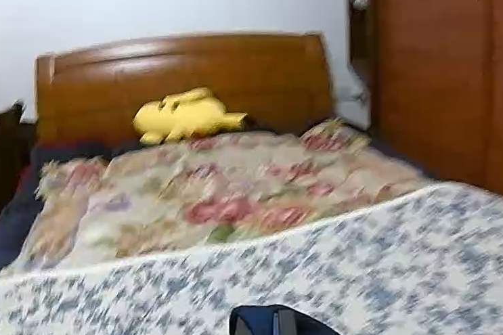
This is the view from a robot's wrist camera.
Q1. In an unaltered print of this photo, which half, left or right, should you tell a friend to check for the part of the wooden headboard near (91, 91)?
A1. left

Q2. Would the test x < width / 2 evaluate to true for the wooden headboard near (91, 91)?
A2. yes

